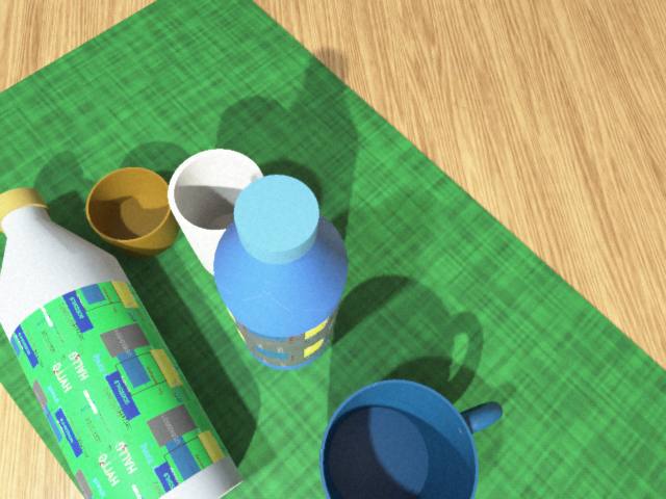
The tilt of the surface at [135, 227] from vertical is 90 deg.
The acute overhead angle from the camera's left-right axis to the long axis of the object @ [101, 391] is 56 deg.
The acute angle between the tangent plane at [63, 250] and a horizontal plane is 40 deg.
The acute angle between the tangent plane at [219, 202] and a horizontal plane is 89 deg.
